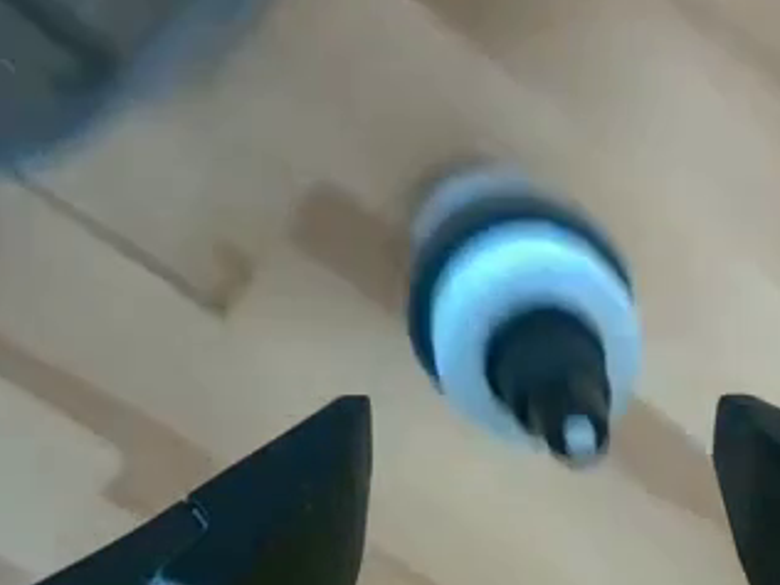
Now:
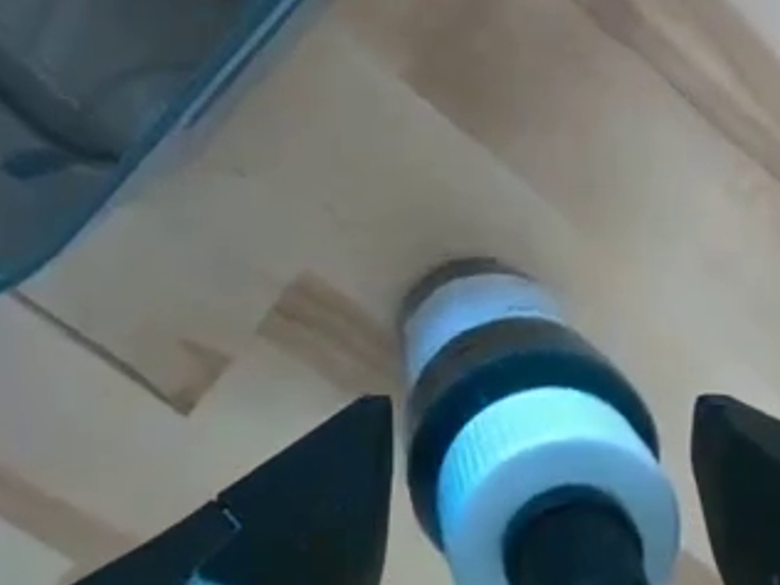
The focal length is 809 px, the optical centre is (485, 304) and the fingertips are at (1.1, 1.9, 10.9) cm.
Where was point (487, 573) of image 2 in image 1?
[471, 382]
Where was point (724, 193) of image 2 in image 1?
[718, 96]
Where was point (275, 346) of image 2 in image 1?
[297, 250]
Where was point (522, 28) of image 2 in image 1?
out of view
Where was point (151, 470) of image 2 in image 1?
[190, 370]
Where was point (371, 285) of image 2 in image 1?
[383, 185]
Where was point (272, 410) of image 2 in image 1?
[300, 312]
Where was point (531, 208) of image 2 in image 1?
[535, 113]
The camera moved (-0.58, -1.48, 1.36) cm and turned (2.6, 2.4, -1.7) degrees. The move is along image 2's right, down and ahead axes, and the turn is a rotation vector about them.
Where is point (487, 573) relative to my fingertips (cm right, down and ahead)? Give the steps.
In image 1: (471, 382)
Lens distortion: small
Corrected for the turn = (471, 382) rotated by (-2.6, -2.4, 1.7) degrees = (434, 418)
Shift in y = 418 - 573 = -155 px
Pixels from centre = 418 - 304 = 114 px
Depth = (focal length × move down - pixels from centre × move ahead) / shift = (809 × (-1.48) - 114 × 1.36) / (-155) = (-1197.32 - 155.04) / (-155) = -1352.36 / (-155) = 8.7 cm
Right of the camera = (x - centre x) × depth / focal length = (487 - 485) × 8.7 / 809 = 0.0 cm
Down from the camera = (y - centre y) × depth / focal length = (573 - 304) × 8.7 / 809 = 2.9 cm
From the fingertips = (right, down, depth) - fingertips = (0.0, 2.9, 8.7) - (1.1, 1.9, 10.9) = (-1.1, 1.0, -2.2) cm
Would closing now pinch that exact spot? yes
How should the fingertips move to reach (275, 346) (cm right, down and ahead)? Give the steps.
In image 1: (297, 250)
Lens distortion: small
Corrected for the turn = (297, 250) rotated by (-2.6, -2.4, 1.7) degrees = (263, 280)
Shift in y = 280 - 346 = -66 px
Pixels from centre = 280 - 304 = -24 px
Depth = (focal length × move down - pixels from centre × move ahead) / shift = (809 × (-1.48) - (-24) × 1.36) / (-66) = (-1197.32 - (-32.64)) / (-66) = -1164.68 / (-66) = 17.6 cm
Right of the camera = (x - centre x) × depth / focal length = (275 - 485) × 17.6 / 809 = -4.6 cm
Down from the camera = (y - centre y) × depth / focal length = (346 - 304) × 17.6 / 809 = 0.9 cm
From the fingertips = (right, down, depth) - fingertips = (-4.6, 0.9, 17.6) - (1.1, 1.9, 10.9) = (-5.7, -1.0, 6.7) cm
Would closing now pinch that exact spot? no
